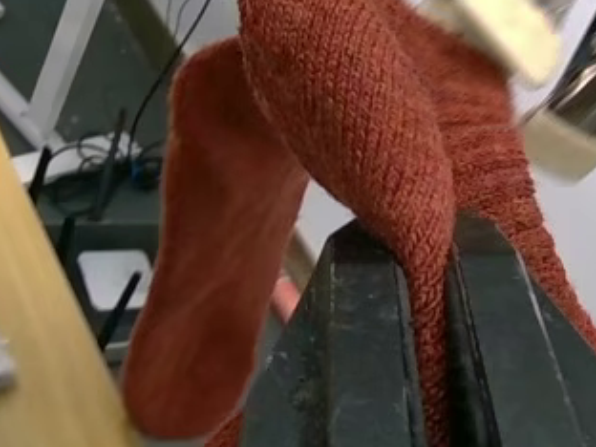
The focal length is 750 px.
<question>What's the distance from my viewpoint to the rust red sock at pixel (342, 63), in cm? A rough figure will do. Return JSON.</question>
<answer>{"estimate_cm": 9}</answer>
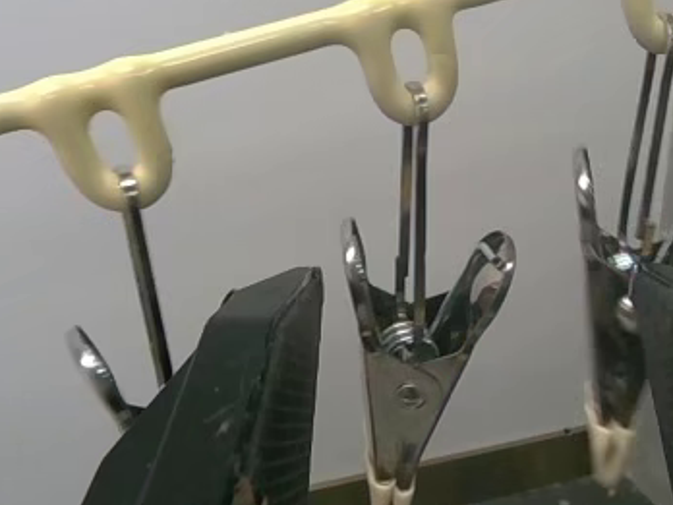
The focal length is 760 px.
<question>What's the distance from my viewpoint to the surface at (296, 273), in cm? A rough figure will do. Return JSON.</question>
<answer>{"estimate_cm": 10}</answer>
